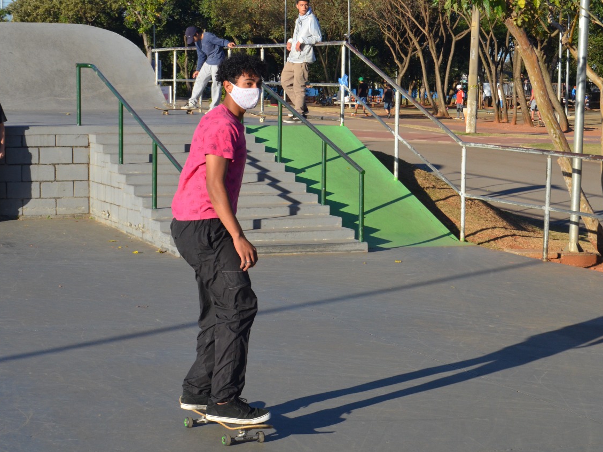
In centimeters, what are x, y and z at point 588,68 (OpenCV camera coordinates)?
(350, -192, 1001)

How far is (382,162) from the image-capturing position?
491 inches

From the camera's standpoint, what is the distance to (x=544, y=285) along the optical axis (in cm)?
757

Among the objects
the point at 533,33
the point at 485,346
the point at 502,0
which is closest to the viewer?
the point at 485,346

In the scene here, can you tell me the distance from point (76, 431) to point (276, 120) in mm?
9975

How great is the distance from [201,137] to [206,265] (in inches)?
23.9

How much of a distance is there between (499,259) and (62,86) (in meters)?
11.4

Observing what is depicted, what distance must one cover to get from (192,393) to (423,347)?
199cm

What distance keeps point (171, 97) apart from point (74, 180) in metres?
10.1

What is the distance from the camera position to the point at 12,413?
4208mm

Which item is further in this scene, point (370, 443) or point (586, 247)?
point (586, 247)

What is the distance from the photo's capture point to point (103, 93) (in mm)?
17285

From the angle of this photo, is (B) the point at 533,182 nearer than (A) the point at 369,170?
No

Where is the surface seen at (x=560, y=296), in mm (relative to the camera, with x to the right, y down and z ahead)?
(2244, 615, 7123)

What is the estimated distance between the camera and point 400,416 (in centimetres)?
433

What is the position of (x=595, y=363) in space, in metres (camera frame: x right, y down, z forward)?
(1.90, 0.89, 5.31)

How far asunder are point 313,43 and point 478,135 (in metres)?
19.3

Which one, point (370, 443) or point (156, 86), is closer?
point (370, 443)

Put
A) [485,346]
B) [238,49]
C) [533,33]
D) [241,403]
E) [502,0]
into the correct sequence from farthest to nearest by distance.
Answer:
1. [238,49]
2. [533,33]
3. [502,0]
4. [485,346]
5. [241,403]

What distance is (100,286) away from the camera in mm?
7053

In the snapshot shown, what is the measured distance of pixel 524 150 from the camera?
8.89 m

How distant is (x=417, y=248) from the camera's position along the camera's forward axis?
9.16 metres

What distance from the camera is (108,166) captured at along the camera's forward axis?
9.85 m
